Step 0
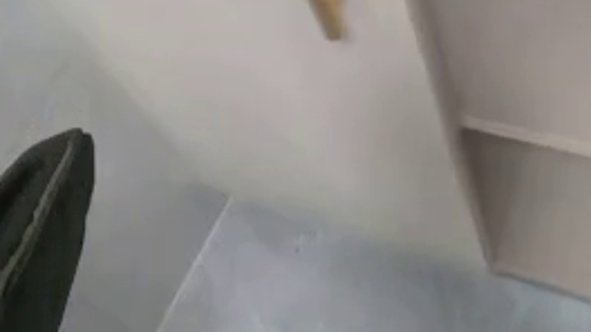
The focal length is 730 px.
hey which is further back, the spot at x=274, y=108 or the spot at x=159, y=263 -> The spot at x=159, y=263.
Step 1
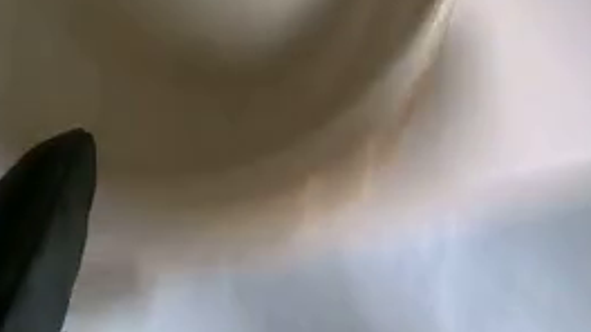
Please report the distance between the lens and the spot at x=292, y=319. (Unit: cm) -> Roughly 61 centimeters.
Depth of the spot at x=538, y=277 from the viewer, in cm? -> Roughly 57 centimeters.
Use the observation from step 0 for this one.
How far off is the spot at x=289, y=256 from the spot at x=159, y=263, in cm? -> Roughly 17 centimeters.
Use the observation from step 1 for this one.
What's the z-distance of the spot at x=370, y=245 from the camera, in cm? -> Roughly 60 centimeters.
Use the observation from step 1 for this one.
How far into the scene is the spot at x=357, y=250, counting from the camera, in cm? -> Roughly 60 centimeters.
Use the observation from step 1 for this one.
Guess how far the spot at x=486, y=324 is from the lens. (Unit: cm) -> Roughly 58 centimeters.
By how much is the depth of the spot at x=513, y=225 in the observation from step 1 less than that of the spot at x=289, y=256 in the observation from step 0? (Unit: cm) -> 43 centimeters.
